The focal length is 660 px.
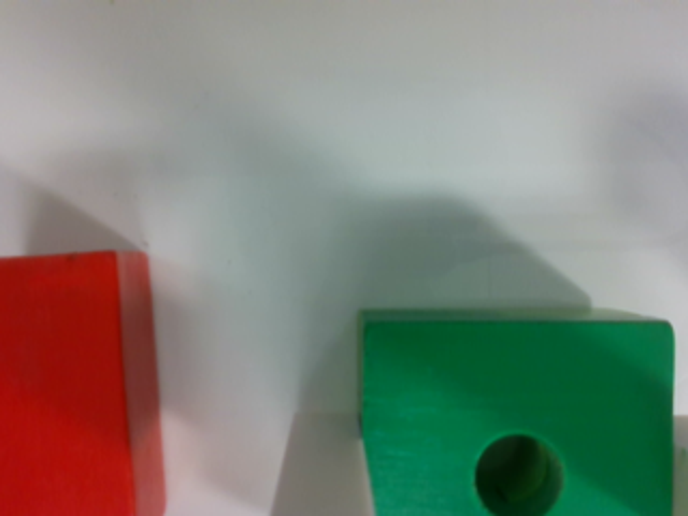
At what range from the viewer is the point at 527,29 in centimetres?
15.9

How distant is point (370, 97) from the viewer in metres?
0.158

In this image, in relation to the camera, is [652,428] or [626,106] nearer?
[652,428]

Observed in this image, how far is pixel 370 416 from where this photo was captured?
0.415 ft

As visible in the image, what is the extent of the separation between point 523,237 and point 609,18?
0.057m

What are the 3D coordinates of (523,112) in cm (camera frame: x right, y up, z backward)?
(4.3, 3.5, -16.0)

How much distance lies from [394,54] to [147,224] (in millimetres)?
71

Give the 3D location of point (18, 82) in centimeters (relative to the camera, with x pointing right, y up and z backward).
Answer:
(-7.6, 4.0, -15.4)

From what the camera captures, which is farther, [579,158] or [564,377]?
[579,158]

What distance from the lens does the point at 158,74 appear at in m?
0.155

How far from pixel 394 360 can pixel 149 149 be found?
7.8cm

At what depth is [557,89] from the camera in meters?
0.160

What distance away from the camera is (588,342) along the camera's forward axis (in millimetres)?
123

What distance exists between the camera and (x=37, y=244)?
0.155 metres

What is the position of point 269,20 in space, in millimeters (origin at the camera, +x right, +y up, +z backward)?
(-18, 56, -156)

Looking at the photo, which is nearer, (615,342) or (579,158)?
(615,342)

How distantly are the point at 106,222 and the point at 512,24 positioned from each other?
4.23 inches

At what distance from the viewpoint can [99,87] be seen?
0.508 ft

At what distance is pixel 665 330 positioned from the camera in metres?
0.123

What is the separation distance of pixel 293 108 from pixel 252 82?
0.011 metres

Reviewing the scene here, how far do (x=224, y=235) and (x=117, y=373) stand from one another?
0.042 metres
